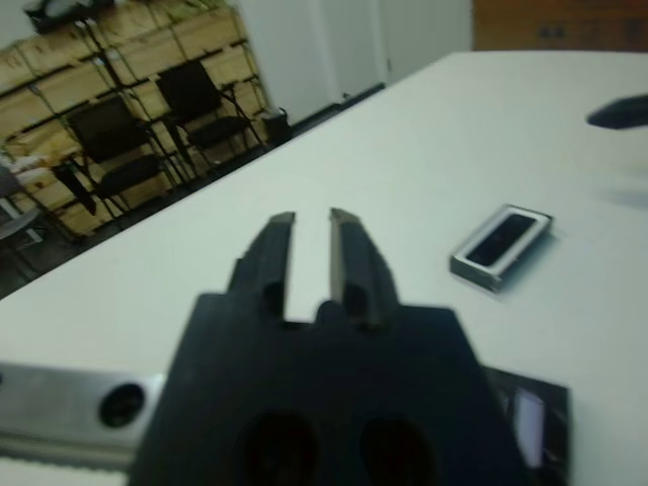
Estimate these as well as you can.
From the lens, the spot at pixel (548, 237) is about 0.31 metres away.
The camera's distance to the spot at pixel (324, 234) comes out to 0.42 metres.
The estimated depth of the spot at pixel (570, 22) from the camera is 1.41 metres.
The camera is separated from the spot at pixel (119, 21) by 2.13 metres.
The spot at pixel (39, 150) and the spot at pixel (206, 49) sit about 1.50 metres from each other.
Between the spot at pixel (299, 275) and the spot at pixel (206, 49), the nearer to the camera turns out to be the spot at pixel (299, 275).
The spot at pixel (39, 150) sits 2.27 metres from the camera.
